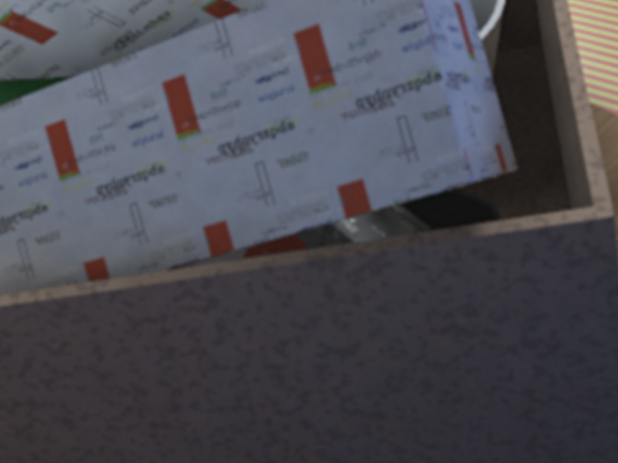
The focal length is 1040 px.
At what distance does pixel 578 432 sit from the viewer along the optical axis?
379mm

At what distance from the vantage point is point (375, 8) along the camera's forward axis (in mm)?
319

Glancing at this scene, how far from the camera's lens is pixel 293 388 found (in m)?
0.370

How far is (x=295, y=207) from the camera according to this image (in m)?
0.336
